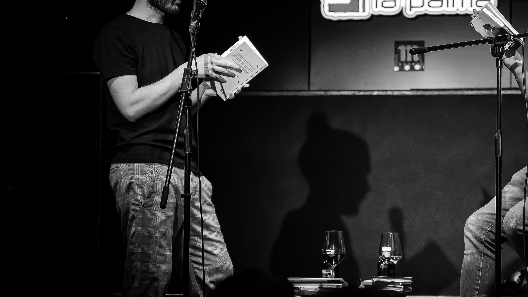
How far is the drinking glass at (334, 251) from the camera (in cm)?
810.0
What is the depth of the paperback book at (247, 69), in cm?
816.0
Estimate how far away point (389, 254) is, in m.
8.404
